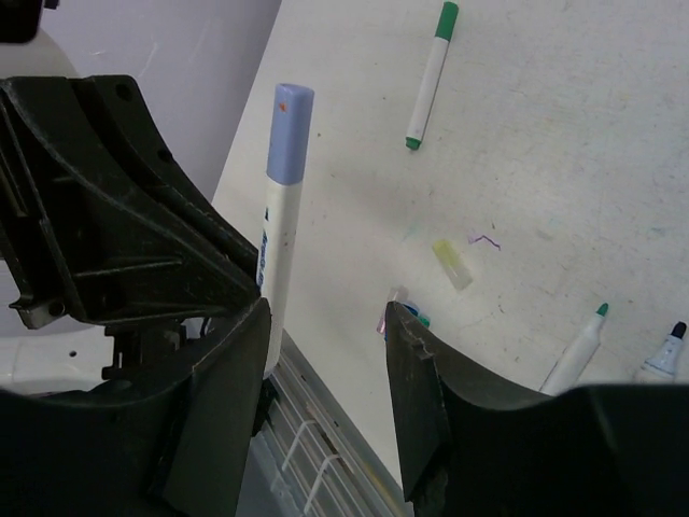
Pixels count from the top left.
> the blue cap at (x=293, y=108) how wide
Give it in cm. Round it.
Approximately 1 centimetre.
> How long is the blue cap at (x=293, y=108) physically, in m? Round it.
About 0.03 metres, I think.
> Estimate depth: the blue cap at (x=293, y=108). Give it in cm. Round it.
I'd estimate 13 centimetres.
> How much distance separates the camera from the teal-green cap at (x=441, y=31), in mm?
Roughly 348 millimetres from the viewpoint.
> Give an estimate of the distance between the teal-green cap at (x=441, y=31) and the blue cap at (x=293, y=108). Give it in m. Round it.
Straight line: 0.28 metres.
